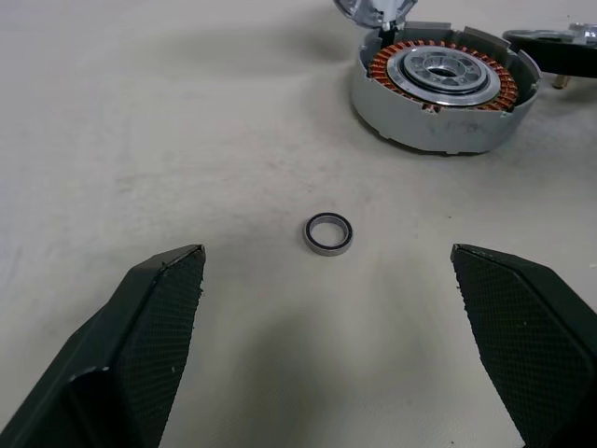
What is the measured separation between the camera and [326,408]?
11.4cm

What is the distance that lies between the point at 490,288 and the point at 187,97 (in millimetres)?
189

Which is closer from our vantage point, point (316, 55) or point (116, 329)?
point (116, 329)

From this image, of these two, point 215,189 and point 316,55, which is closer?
point 215,189

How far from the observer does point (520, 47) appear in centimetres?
20.5

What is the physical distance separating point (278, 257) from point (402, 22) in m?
0.165

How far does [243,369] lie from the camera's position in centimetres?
11.9

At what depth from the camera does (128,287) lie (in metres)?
0.071

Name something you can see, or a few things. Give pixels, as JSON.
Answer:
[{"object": "tiny ring", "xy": [328, 232]}]

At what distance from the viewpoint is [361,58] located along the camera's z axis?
197 millimetres

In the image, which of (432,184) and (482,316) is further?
(432,184)

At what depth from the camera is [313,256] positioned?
147 mm

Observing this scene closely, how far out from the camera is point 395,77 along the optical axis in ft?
0.618

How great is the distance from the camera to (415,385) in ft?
0.383

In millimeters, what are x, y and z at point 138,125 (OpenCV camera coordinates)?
(-84, -54, 197)

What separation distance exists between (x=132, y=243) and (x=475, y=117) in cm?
15.9

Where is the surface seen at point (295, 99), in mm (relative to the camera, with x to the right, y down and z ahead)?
(1, -73, 212)

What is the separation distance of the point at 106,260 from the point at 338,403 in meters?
0.103
